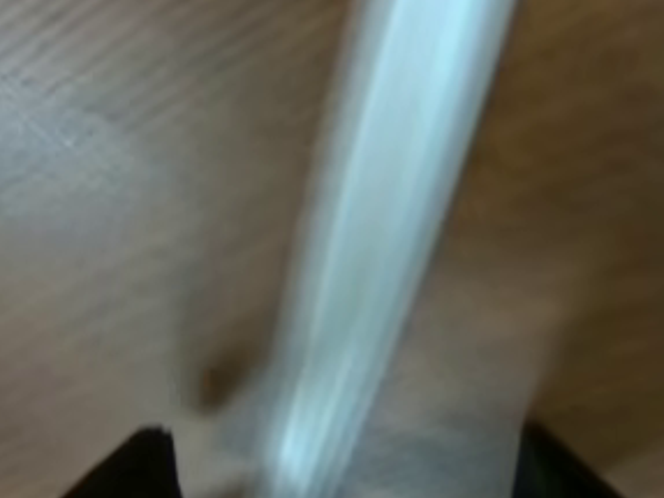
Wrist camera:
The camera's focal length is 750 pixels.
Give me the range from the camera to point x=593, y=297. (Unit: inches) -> ~3.4 in
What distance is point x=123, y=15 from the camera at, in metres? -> ~0.081 m
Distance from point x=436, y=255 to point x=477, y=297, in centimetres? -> ~0.7 cm
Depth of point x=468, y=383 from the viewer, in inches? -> ~3.7 in
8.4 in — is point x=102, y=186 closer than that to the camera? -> yes
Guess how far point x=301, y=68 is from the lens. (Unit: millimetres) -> ~80 mm
